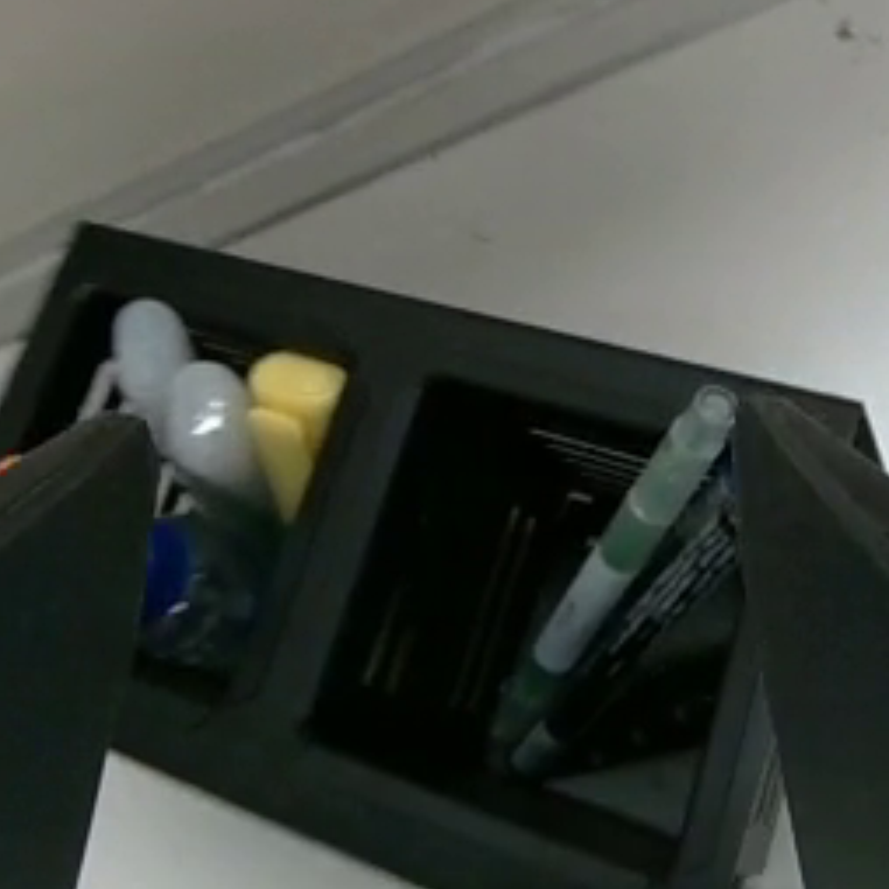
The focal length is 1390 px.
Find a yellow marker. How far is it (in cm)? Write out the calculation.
Pixel: (292, 383)
Opposite edges: (250, 383), (332, 413)
Size in pixels = √((332 - 250)² + (413 - 383)²) = 87 px
True size ≈ 1.9 cm
Distance from the camera = focal length · true size / size in pixels = 1390 · 1.9 / 87 = 30.4 cm
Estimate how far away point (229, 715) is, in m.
0.268
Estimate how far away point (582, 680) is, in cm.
29.8
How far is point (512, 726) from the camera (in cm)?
32.8
